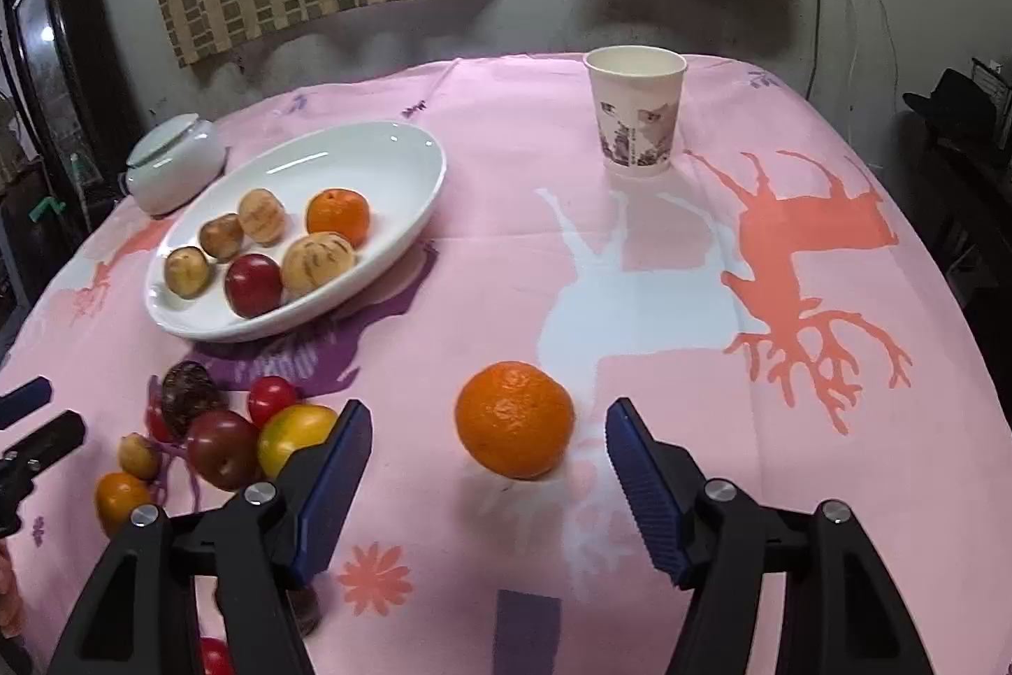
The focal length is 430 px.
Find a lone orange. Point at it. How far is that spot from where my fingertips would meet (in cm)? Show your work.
Where the fingertips would meet: pixel (495, 415), depth ≈ 12.9 cm
Lone orange: pixel (515, 431), depth ≈ 14.4 cm
Forward = object depth − fingertip depth = 14.4 − 12.9 = 1.5 cm
Right of the fingertips ≈ 0.7 cm
Down from the fingertips ≈ 1.0 cm
Total distance = √(forward² + right² + down²) = √(1.5² + 0.7² + 1.0²) = 1.9 cm
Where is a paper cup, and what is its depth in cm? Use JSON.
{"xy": [637, 120], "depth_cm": 25.5}
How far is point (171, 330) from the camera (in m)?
0.207
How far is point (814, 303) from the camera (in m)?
0.180
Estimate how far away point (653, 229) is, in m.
0.248
